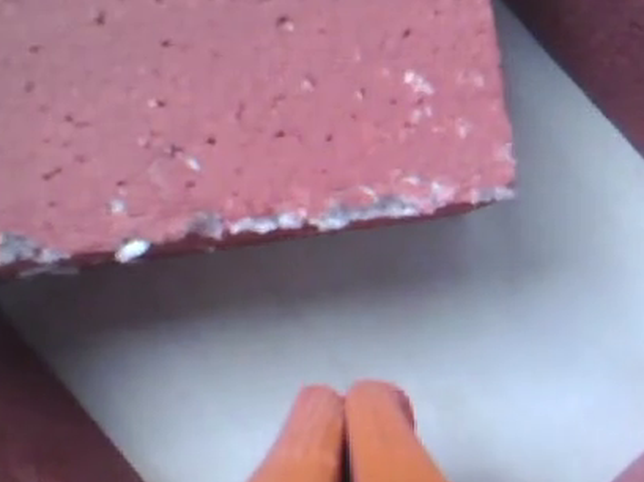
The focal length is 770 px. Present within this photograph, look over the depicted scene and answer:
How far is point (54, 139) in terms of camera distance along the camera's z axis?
11.5cm

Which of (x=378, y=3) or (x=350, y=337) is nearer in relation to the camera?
(x=378, y=3)

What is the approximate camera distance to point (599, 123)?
6.29 inches

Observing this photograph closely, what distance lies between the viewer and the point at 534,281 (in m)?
0.158

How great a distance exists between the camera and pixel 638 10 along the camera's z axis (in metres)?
0.122

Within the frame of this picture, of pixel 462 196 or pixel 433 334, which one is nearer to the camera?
pixel 462 196

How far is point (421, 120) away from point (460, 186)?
11 millimetres

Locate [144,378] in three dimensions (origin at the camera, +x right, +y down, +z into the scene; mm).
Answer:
(-36, 28, 162)

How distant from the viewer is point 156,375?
6.36 inches

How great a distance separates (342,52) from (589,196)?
7.1cm

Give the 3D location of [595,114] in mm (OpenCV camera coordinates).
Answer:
(57, -26, 160)

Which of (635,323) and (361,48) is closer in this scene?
(361,48)

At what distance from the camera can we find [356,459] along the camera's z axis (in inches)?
3.63

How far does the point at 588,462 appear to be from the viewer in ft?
0.510

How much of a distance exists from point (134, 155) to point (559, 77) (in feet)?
0.303

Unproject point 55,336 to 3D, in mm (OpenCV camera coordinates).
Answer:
(-55, 20, 163)

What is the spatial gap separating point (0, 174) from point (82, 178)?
0.012m

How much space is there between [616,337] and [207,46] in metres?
0.100

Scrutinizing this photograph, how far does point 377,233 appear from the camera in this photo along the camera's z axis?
0.161m

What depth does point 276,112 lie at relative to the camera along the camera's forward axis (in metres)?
0.114

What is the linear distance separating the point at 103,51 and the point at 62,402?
7.4 centimetres
